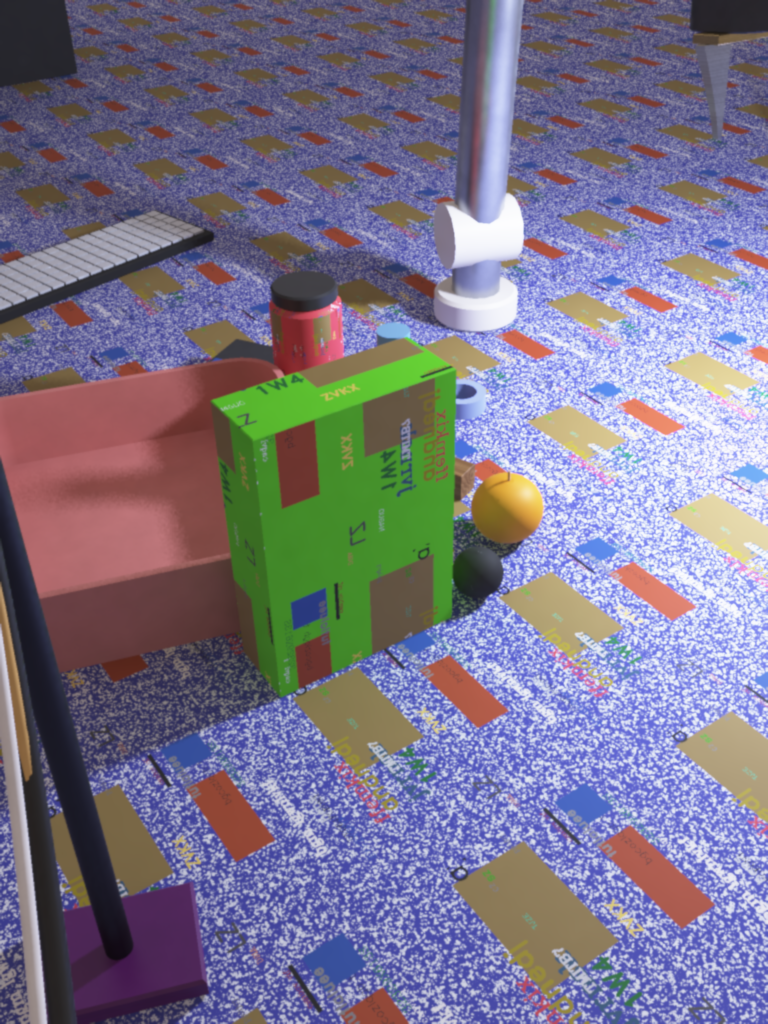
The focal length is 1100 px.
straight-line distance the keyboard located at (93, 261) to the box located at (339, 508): 83.4 centimetres
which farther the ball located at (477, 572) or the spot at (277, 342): the spot at (277, 342)
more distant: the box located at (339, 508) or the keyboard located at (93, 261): the keyboard
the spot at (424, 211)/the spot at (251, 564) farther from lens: the spot at (424, 211)
